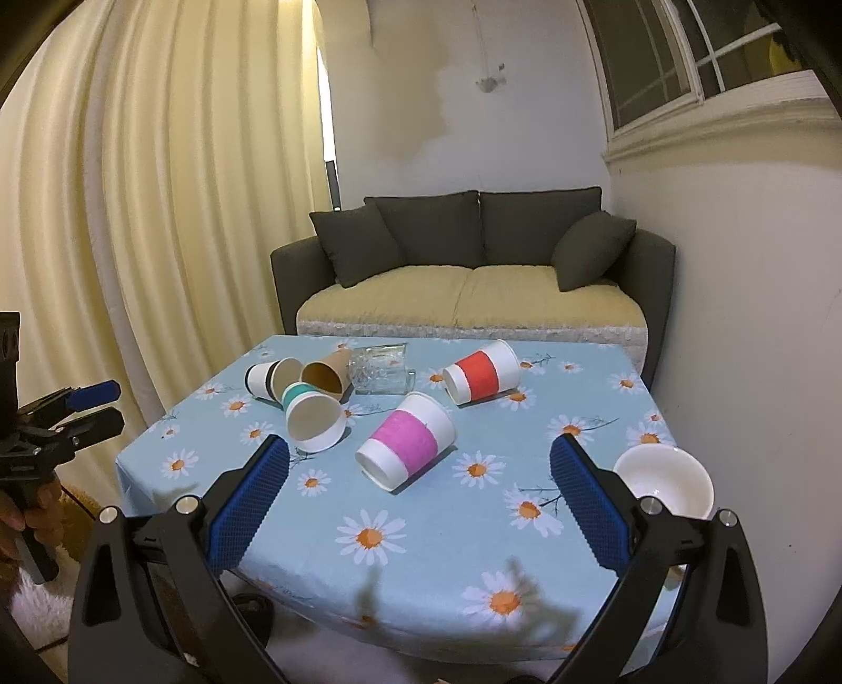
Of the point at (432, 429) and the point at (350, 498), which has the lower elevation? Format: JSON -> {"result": "point at (350, 498)"}
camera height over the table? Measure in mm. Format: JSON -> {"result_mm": 259}
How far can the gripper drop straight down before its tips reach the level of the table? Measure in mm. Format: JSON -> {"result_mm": 172}
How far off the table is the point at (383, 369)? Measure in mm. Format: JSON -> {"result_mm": 40}
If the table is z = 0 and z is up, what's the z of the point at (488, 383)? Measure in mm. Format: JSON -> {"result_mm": 36}
